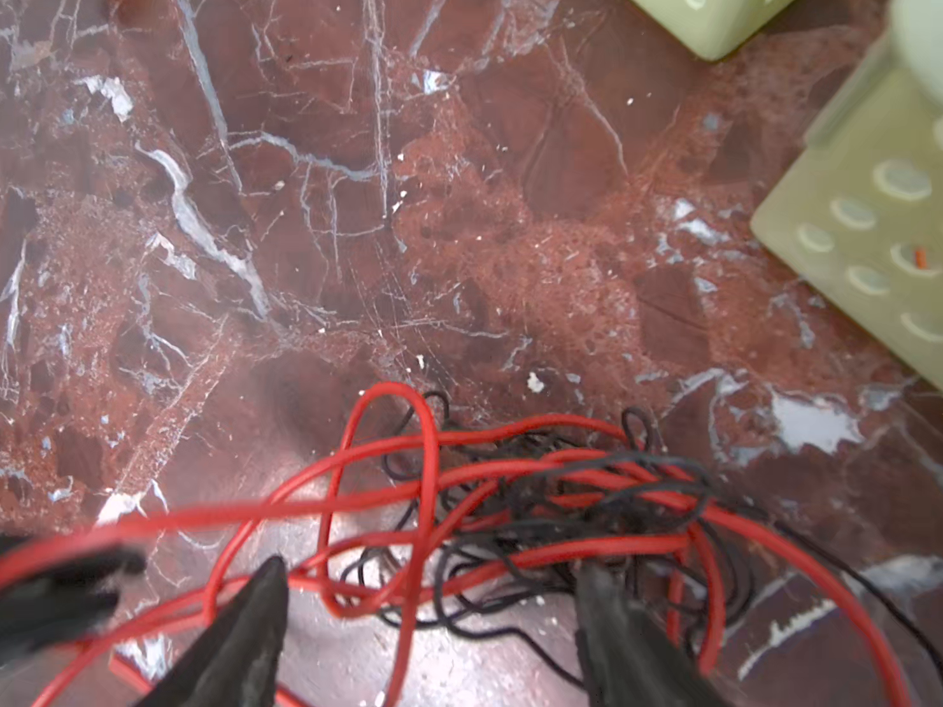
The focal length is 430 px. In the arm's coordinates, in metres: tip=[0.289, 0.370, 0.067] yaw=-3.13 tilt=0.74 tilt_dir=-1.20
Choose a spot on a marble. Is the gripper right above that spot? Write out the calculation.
Marble: pixel (214, 183)
Spot straight below the gripper: (431, 567)
Offset right in the image ≈ -0.120 m
Offset up in the image ≈ 0.138 m
Image right, in the arm's axes = (cos(yaw), sin(yaw)) = (cos(-3.13), sin(-3.13)) = (-1.000, -0.012)
Image up, in the arm's axes = (-sin(yaw), cos(yaw)) = (0.012, -1.000)
Move = offset right × image right + offset up × image up = -0.120 × (-1.000, -0.012) + 0.138 × (0.012, -1.000) = (0.122, -0.137) m
Goal = tip + move = (0.289, 0.370) + (0.122, -0.137) = (0.411, 0.233) m
Distance to move = √(0.122² + (-0.137)²) = 0.183 m
Lined up (within 0.02 m)? 0.183 ≥ 0.02, so no
